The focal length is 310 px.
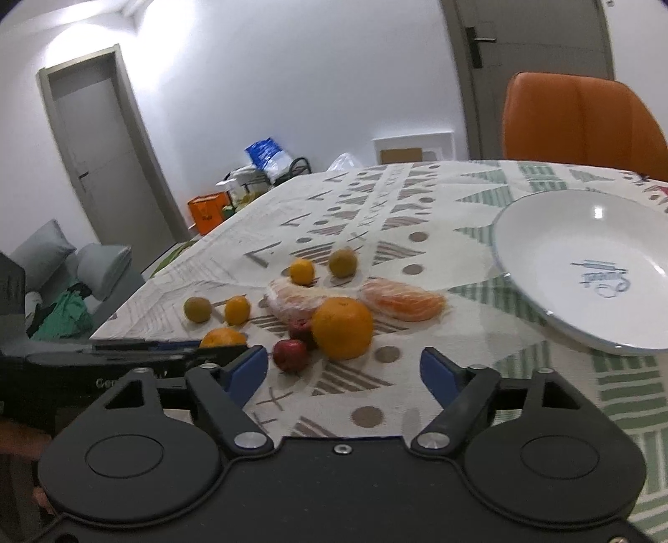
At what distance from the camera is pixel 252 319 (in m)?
0.262

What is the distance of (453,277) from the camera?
9.44 inches

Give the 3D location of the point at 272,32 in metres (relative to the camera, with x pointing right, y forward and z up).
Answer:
(-0.428, 1.422, 1.470)

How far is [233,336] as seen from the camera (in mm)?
203

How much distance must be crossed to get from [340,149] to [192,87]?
1.309 metres

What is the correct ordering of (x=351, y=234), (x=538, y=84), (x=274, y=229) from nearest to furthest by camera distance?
(x=351, y=234)
(x=274, y=229)
(x=538, y=84)

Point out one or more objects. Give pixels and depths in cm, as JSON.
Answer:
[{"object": "white plate", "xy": [585, 267], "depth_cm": 19.9}]

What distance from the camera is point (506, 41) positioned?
3.379 ft

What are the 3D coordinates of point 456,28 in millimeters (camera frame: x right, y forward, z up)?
(559, 1092, 1213)

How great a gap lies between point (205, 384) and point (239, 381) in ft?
0.092

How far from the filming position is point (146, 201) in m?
2.303

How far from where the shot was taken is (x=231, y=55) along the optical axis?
1597 mm

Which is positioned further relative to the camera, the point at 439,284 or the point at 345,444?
the point at 439,284

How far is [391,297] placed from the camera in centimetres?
21.3

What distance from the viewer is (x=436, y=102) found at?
139.4cm

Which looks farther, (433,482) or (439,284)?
(439,284)

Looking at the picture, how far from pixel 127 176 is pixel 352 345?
2.785 meters

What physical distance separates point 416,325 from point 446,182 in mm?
260
